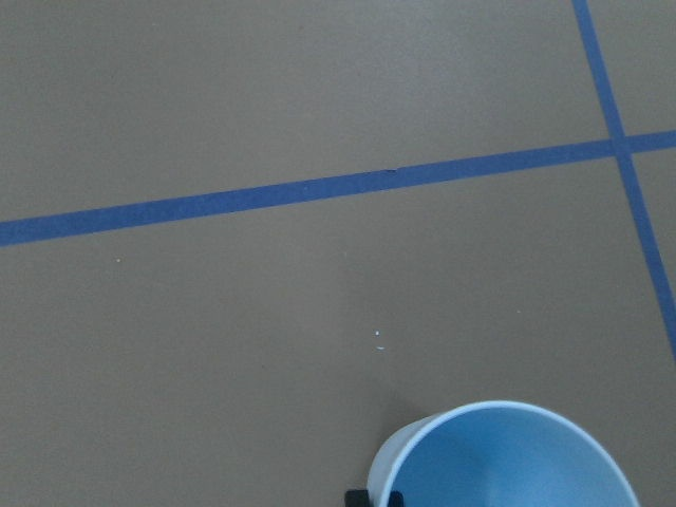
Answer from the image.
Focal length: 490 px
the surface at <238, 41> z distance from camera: 23.8 cm
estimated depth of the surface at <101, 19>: 22.6 cm
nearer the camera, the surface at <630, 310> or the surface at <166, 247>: the surface at <166, 247>
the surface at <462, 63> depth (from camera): 26.1 cm
